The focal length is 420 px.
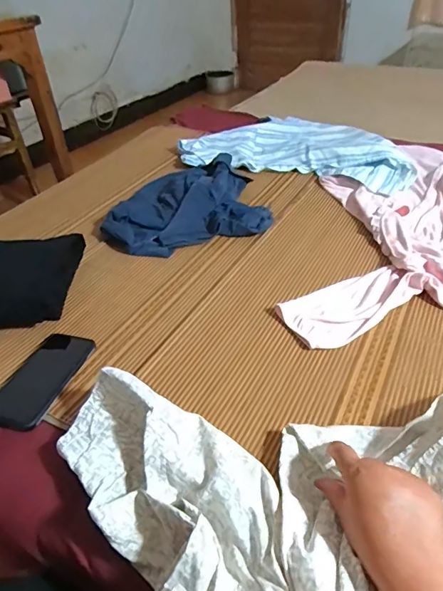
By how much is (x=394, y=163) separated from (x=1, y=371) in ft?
3.119

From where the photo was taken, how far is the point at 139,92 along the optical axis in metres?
2.533

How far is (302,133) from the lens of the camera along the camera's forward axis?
3.892 feet

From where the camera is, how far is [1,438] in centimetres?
50.8

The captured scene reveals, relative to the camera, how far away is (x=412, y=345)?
0.623 m

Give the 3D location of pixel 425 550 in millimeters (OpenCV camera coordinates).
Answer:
(159, 200, 330)

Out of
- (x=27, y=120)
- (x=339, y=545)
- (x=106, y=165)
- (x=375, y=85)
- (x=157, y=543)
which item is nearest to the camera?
(x=339, y=545)

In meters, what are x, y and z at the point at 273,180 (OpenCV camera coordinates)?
(0.132, -0.289, 1.062)

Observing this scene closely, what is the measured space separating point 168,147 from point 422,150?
2.172 ft

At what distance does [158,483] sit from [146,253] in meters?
0.479

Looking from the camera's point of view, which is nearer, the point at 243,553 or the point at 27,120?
the point at 243,553

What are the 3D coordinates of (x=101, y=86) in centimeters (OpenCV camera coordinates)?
(-61.8, -107.6, 217.6)

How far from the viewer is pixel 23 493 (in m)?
0.473

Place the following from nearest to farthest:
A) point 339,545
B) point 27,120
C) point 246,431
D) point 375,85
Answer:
point 339,545, point 246,431, point 375,85, point 27,120

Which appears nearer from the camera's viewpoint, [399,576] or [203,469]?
[399,576]

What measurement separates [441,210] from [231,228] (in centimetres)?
46.4

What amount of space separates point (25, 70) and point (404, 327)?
1.329 m

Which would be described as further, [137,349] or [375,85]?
[375,85]

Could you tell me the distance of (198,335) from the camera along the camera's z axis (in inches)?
25.73

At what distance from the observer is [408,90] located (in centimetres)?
149.5

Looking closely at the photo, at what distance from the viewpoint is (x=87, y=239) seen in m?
0.840

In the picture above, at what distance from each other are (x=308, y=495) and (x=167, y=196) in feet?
2.207

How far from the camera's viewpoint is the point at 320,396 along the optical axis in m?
0.557
